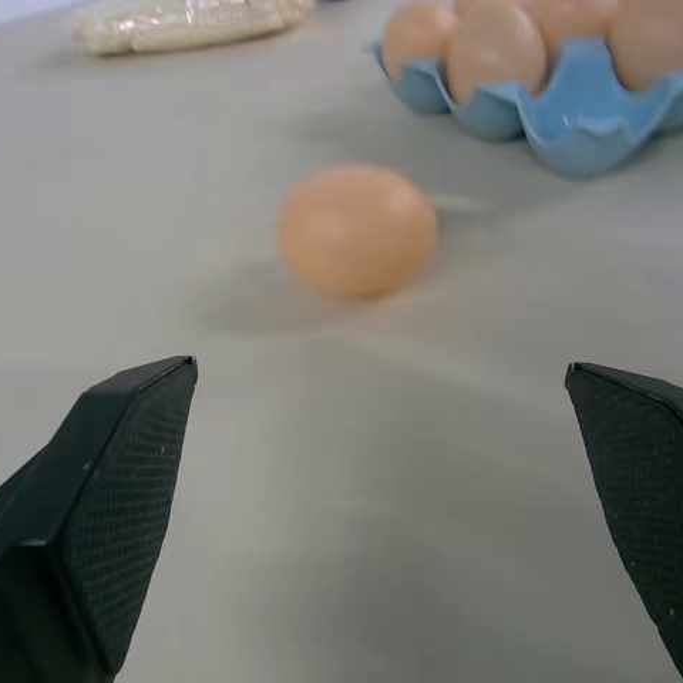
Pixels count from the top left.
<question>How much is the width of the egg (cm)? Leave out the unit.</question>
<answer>4.9</answer>
